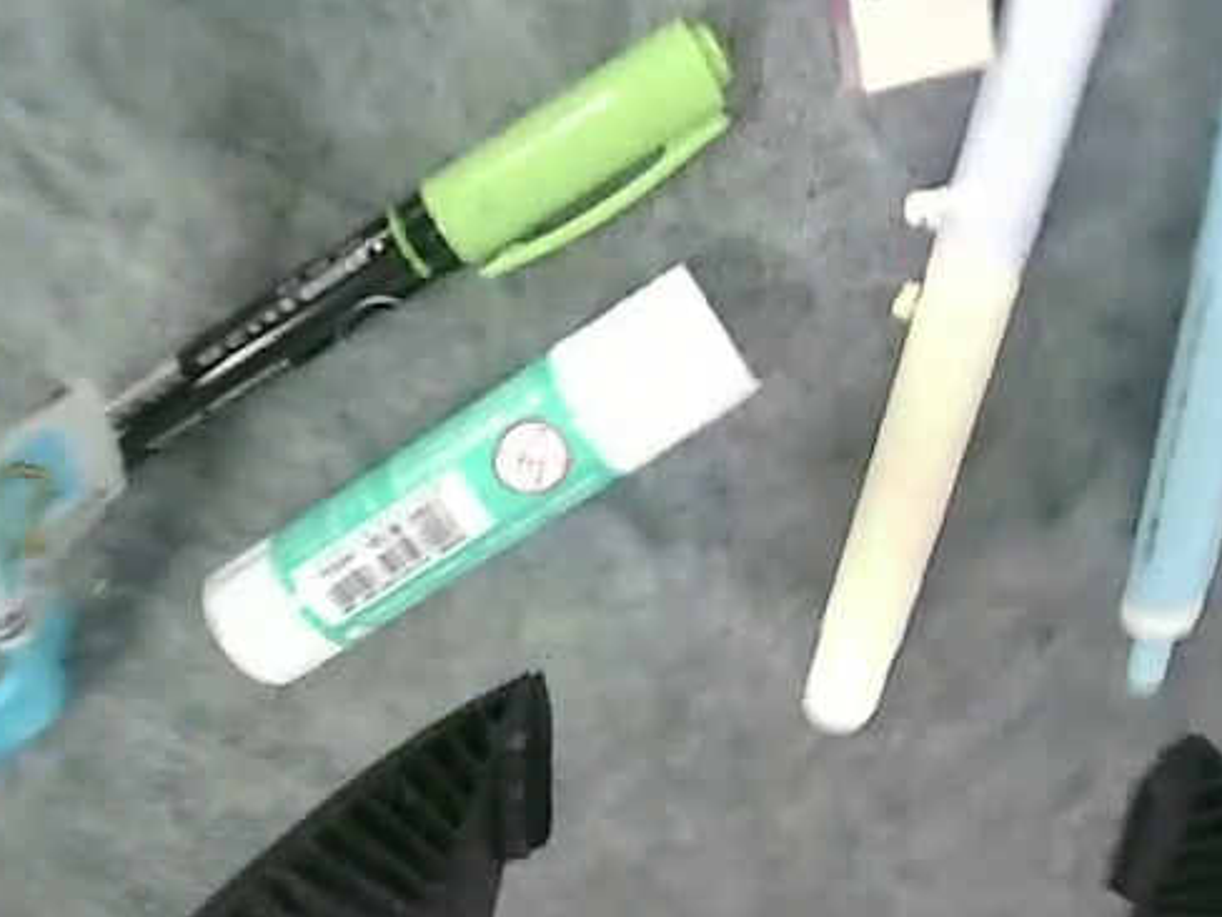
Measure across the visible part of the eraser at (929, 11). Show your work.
True size ≈ 1.7 cm
Edges: (848, 16), (993, 8)
Size in pixels = sqrt((993 - 848)^2 + (16 - 8)^2) = 145 px
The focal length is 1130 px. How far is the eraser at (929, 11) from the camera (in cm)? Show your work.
Distance from the camera = focal length * true size / size in pixels = 1130 * 1.7 / 145 = 13.2 cm
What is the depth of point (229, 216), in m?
0.157
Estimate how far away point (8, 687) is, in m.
0.170
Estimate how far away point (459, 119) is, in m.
0.152
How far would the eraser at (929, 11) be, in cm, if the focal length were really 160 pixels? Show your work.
Distance from the camera = focal length * true size / size in pixels = 160 * 1.7 / 145 = 1.9 cm
